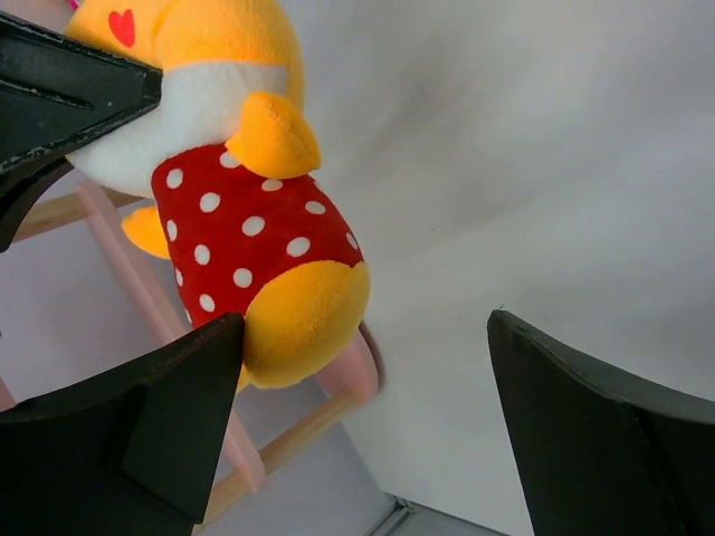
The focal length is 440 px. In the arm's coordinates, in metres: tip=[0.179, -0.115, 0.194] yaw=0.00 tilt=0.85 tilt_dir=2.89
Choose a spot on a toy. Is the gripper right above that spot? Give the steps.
Toy: at (259, 246)
Going straight down, the gripper lands at: (607, 165)
Error right in the picture ≈ -0.041 m
Error up in the picture ≈ 0.018 m, ignoring height (the point only appears below the landing spot because of the viewpoint)
Picture right, in the arm's axes = (cos(yaw), sin(yaw)) = (cos(0.00), sin(0.00)) = (1.000, 0.000)
Picture up, in the arm's axes = (-sin(yaw), cos(yaw)) = (0.000, 1.000)
Move = error right × picture right + error up × picture up = -0.041 × (1.000, 0.000) + 0.018 × (0.000, 1.000) = (-0.041, 0.018) m
New position = tip + move = (0.179, -0.115) + (-0.041, 0.018) = (0.138, -0.097) m
Distance to move = √((-0.041)² + 0.018²) = 0.045 m
Lined up (within 0.02 m)? 0.045 ≥ 0.02, so no
